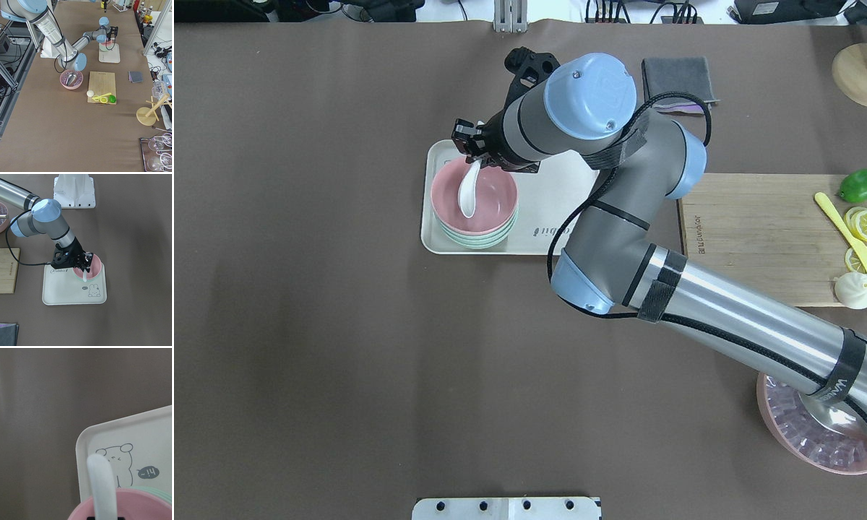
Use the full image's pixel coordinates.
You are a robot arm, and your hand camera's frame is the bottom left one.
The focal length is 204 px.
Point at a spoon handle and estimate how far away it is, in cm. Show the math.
Pixel: (101, 489)
Opposite edges: (92, 491), (115, 487)
Size in pixels = √((115 - 92)² + (491 - 487)²) = 23 px
Actual size ≈ 2.4 cm
Distance = focal length · actual size / size in pixels = 204 · 2.4 / 23 = 21.3 cm
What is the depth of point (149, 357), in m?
0.31
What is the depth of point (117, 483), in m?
0.29
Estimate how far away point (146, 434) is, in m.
0.28
